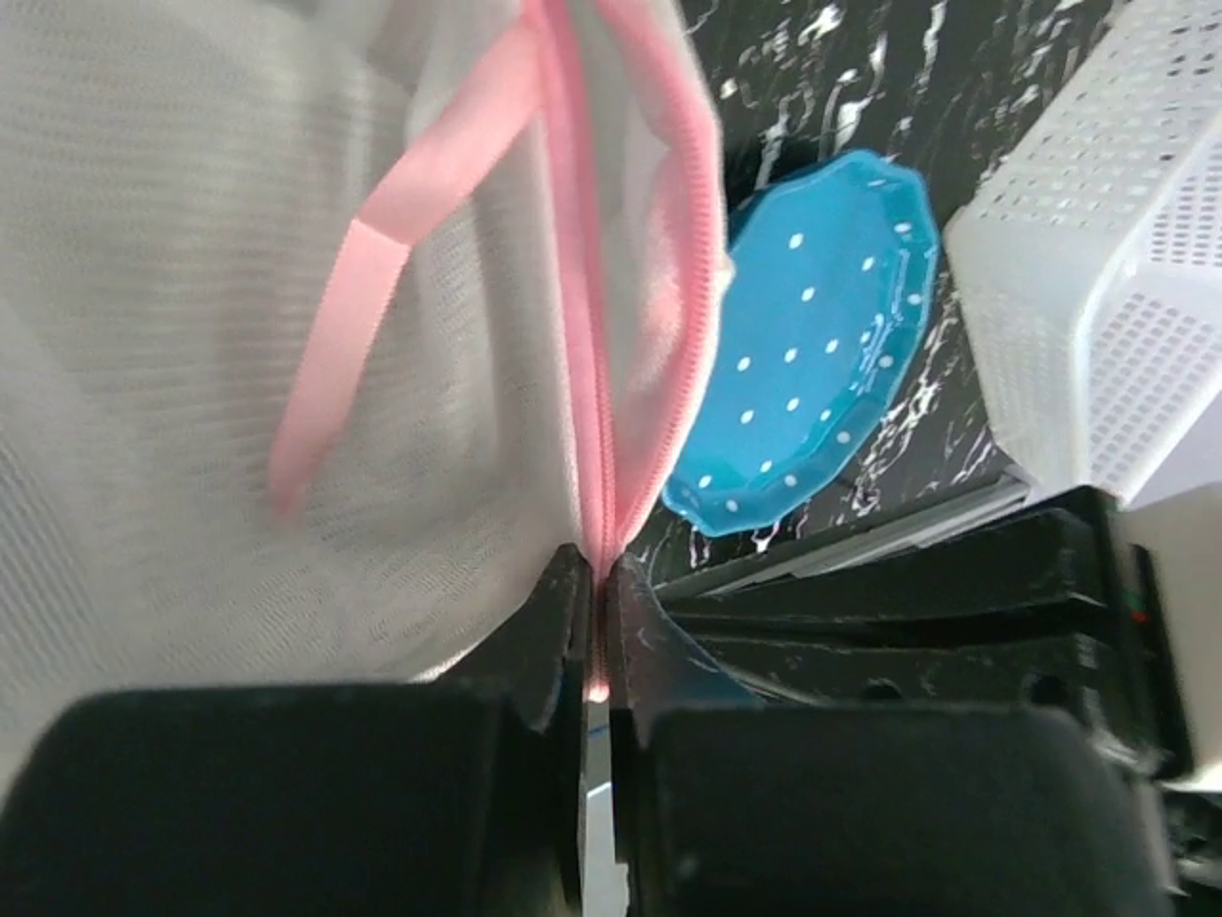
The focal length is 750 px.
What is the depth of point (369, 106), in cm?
20.8
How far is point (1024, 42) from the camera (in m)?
0.388
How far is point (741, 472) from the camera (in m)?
0.405
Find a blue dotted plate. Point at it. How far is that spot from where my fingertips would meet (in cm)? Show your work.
Where the fingertips would meet: pixel (604, 562), depth: about 14.9 cm
Blue dotted plate: pixel (833, 249), depth: about 35.8 cm
Ahead = object depth - fingertip depth = 35.8 - 14.9 = 20.9 cm
Right of the fingertips: about 10.8 cm
Down from the fingertips: about -12.4 cm
Total distance = sqrt(ahead^2 + right^2 + down^2) = sqrt(20.9^2 + 10.8^2 + (-12.4)^2) = 26.6 cm
